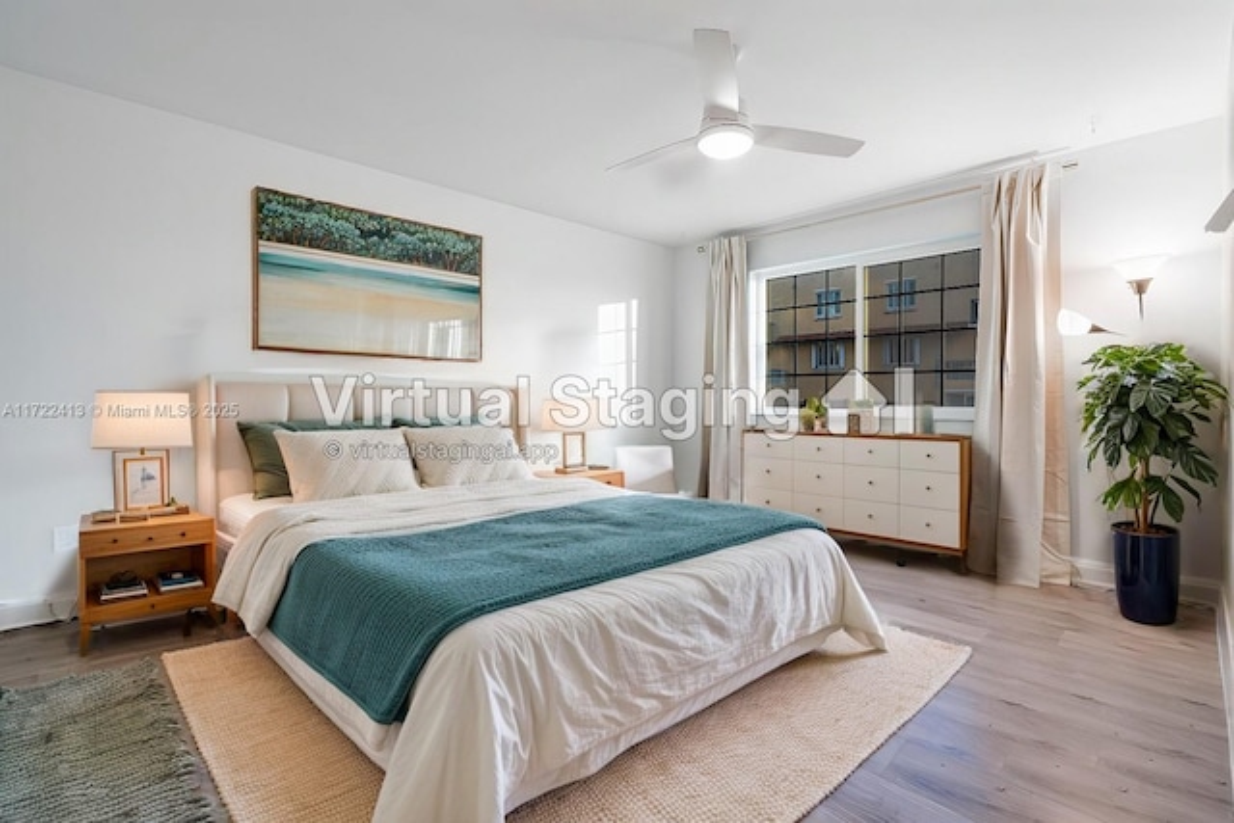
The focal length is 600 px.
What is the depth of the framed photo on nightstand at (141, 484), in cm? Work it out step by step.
Endpoints: (138, 450), (138, 510)
Physical span: about 29.5 cm
Span in the image = 510 - 450 = 60 px
Distance = focal length * physical span / span in the image = 600 * 29.5 / 60 = 295.0 cm
